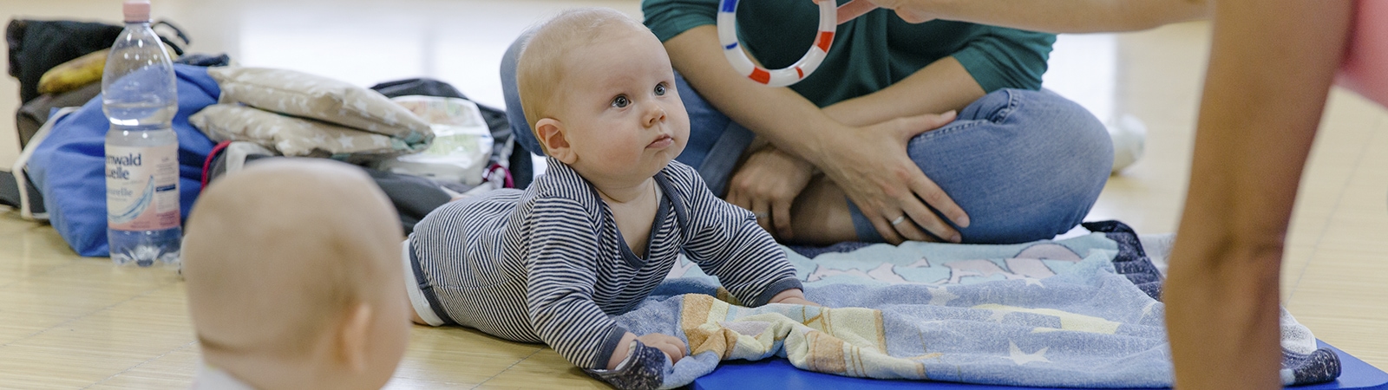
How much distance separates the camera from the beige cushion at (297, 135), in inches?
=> 74.1 in
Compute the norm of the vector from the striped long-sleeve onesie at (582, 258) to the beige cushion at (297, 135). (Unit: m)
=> 0.551 m
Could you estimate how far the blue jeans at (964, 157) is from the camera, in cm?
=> 181.2 cm
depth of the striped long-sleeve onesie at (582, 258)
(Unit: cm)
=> 146.0 cm
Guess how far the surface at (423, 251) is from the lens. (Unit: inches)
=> 63.3 in
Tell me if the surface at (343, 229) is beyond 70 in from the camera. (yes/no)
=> no
